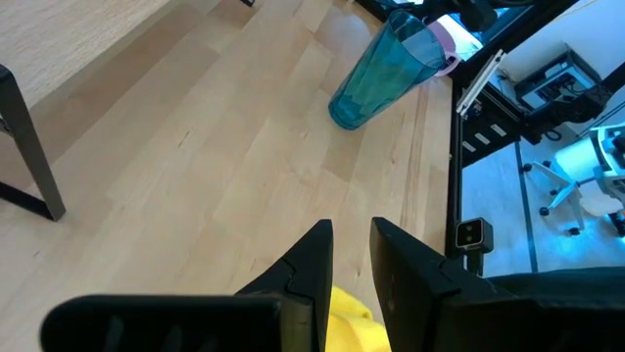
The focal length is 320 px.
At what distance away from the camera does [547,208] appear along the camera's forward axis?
2.567 m

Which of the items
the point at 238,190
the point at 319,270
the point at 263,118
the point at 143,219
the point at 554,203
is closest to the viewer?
the point at 319,270

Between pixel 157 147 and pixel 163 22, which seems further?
pixel 163 22

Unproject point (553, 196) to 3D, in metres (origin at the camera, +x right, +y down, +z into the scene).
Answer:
(2.124, 0.181, 2.736)

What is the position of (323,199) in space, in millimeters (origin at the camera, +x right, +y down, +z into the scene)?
(15, 31, 413)

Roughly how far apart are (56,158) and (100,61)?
5.93 inches

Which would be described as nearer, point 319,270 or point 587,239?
point 319,270

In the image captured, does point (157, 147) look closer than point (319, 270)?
No

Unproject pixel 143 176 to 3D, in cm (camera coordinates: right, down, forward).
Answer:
(-16.7, 0.1, 31.3)

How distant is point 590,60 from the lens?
119.51 inches

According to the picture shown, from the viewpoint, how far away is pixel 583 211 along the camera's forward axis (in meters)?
2.848

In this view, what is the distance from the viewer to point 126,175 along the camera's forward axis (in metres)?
0.306

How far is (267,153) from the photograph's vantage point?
399 mm

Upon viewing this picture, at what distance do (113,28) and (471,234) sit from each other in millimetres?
491

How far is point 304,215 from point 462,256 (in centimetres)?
26.3

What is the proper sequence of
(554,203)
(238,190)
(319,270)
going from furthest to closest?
(554,203), (238,190), (319,270)

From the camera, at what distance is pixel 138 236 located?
28.8 centimetres

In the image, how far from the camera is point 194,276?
0.975 feet

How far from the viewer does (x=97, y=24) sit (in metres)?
0.193

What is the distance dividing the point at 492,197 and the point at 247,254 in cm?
235.9

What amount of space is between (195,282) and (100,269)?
0.078m

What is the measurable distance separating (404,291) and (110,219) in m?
0.297

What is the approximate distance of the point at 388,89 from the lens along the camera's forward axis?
1.337ft
